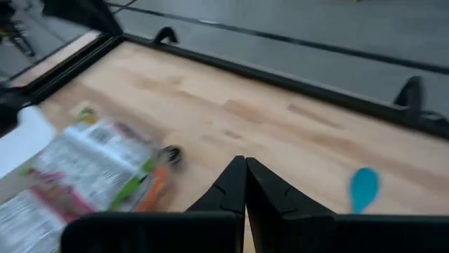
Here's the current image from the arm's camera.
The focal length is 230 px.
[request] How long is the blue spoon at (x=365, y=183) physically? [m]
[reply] 0.057 m
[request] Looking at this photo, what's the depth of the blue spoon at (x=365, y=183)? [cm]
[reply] 32.3 cm
